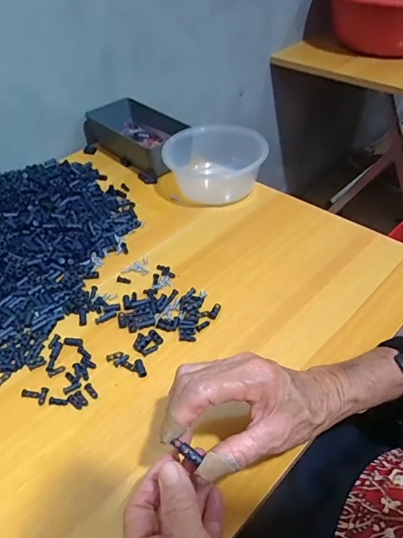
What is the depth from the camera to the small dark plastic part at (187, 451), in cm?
28.2
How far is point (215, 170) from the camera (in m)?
0.576
